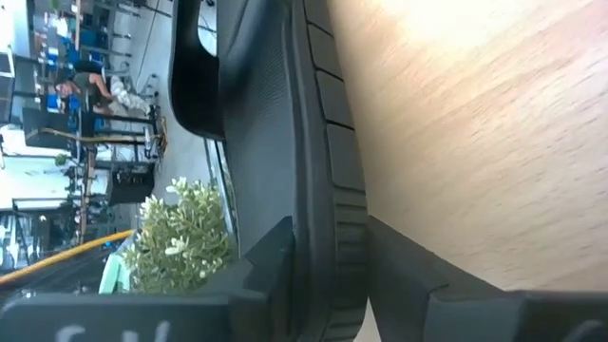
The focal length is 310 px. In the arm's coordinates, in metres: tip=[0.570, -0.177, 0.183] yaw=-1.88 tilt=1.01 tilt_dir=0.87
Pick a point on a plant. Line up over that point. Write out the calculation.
Plant: at (180, 251)
Going straight down, the gripper lands at: (397, 216)
Error right in the picture ≈ -0.149 m
Error up in the picture ≈ -0.041 m
Picture right, in the arm's axes = (cos(yaw), sin(yaw)) = (cos(-1.88), sin(-1.88)) = (-0.304, -0.953)
Picture up, in the arm's axes = (-sin(yaw), cos(yaw)) = (0.953, -0.304)
Move = error right · picture right + error up · picture up = -0.149 · (-0.304, -0.953) + (-0.041) · (0.953, -0.304) = (0.006, 0.154) m
Goal = tip + move = (0.570, -0.177) + (0.006, 0.154) = (0.576, -0.023) m
Length of the move = √(0.006² + 0.154²) = 0.154 m
Lined up already (within 0.02 m)? 0.154 ≥ 0.02, so no
